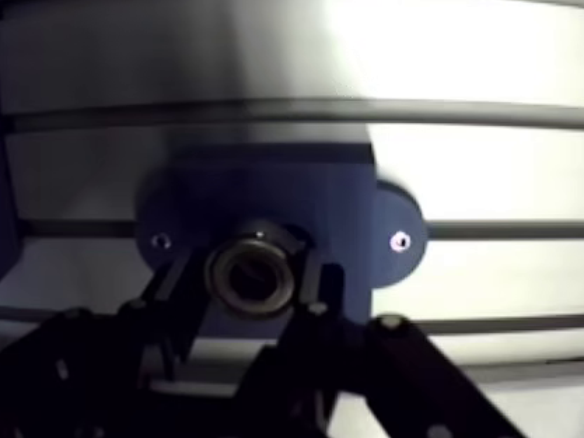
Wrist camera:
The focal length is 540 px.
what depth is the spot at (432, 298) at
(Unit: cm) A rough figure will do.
23 centimetres.
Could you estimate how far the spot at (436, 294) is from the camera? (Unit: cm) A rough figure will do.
23 centimetres.
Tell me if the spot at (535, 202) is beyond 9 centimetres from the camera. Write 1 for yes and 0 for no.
1
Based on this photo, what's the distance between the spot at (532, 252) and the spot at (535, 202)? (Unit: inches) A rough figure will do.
1 inch.
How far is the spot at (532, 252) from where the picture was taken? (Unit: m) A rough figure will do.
0.22 metres.
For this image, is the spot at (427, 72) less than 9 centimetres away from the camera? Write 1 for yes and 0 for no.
0
